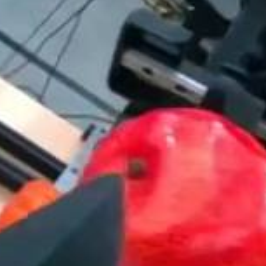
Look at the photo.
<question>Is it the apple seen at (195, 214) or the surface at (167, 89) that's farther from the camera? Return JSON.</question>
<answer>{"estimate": "surface at (167, 89)"}</answer>
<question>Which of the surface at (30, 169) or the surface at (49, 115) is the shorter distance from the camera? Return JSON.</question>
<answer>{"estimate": "surface at (30, 169)"}</answer>
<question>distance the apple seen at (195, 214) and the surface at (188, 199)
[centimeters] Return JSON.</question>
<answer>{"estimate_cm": 0.5}</answer>
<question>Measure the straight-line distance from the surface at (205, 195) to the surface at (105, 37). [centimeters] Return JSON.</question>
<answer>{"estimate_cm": 302.7}</answer>
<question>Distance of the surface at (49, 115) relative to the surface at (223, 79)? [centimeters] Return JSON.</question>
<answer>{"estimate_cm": 56.1}</answer>
